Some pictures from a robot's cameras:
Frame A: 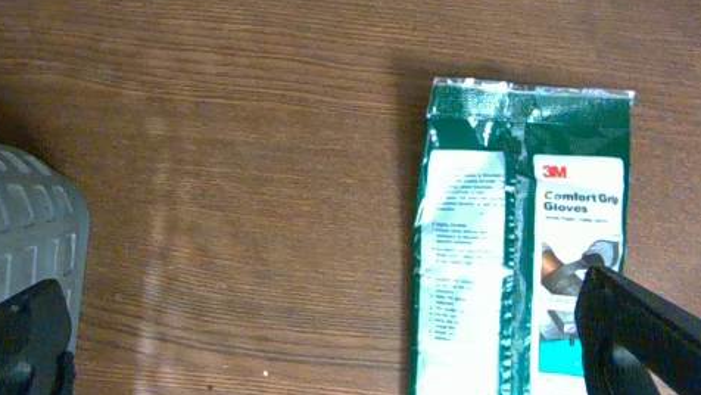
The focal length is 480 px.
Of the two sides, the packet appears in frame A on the right.
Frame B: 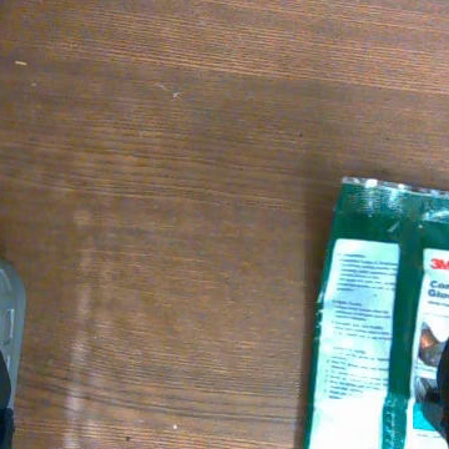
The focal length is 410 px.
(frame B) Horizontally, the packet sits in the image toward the right.
